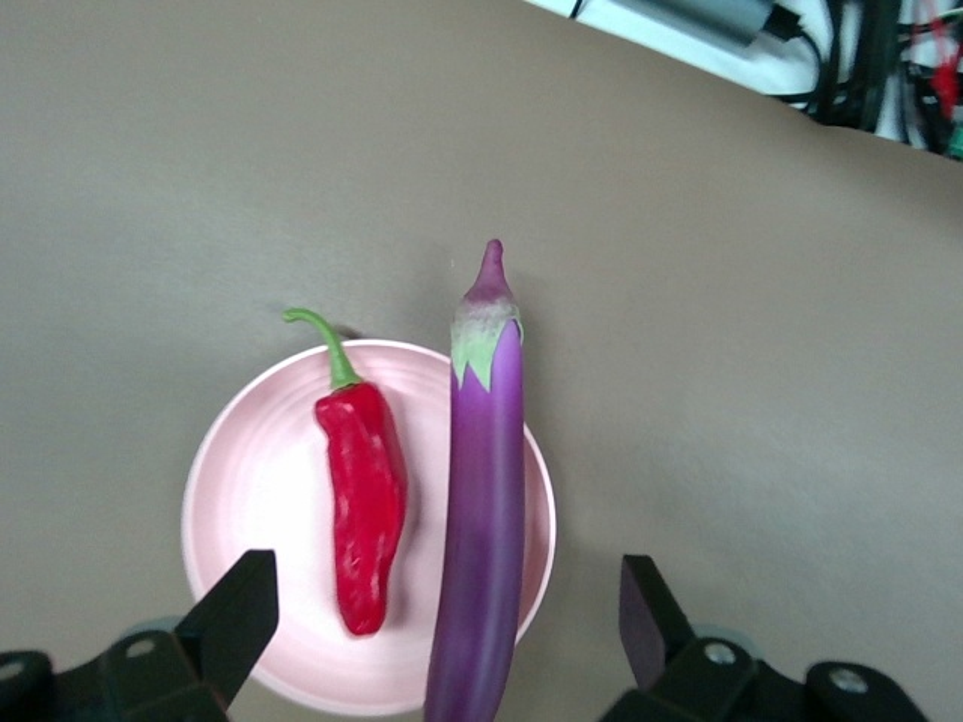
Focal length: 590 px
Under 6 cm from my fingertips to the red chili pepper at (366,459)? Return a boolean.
False
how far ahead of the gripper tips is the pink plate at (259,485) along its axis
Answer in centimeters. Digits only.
16.3
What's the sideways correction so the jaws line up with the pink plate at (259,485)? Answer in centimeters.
11.8 left
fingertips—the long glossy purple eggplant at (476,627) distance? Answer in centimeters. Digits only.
12.3
